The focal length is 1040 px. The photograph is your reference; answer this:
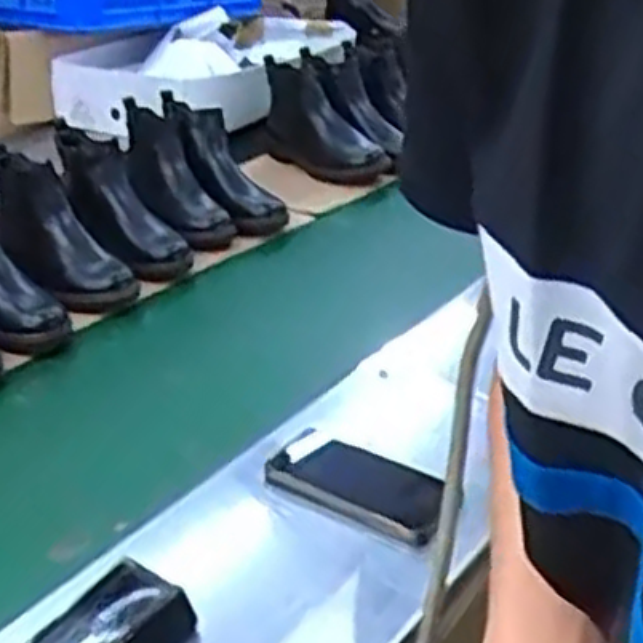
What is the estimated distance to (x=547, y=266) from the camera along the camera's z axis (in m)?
0.32

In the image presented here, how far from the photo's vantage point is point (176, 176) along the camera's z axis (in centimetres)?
138.3

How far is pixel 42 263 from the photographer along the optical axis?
118.5 centimetres

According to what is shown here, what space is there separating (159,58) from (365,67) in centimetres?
37.5

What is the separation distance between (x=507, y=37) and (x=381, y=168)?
4.287 feet

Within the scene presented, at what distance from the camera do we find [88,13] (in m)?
1.65

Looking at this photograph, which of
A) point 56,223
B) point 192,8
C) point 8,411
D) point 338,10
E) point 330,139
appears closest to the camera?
point 8,411

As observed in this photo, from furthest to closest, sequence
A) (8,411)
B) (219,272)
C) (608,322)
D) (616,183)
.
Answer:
1. (219,272)
2. (8,411)
3. (608,322)
4. (616,183)

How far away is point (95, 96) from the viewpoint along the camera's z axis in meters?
1.75

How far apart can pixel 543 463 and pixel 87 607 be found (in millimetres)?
439

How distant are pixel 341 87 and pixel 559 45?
1.35 m

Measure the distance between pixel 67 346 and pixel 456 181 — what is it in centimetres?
85.2

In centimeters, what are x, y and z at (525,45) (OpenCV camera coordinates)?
(5.8, -7.9, 29.8)

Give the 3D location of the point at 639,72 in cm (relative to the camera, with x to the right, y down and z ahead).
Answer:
(7.8, -6.1, 25.7)

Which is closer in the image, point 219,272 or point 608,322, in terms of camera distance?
point 608,322

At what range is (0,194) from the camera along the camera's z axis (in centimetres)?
120.3

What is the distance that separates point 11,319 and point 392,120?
2.388ft

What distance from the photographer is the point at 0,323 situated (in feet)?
3.60

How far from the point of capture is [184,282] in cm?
129.3

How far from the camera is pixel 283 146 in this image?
169.6 cm

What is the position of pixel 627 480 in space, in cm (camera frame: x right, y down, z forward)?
(9.7, 5.0, 34.2)

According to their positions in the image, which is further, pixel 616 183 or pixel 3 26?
pixel 3 26

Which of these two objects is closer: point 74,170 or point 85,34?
point 74,170
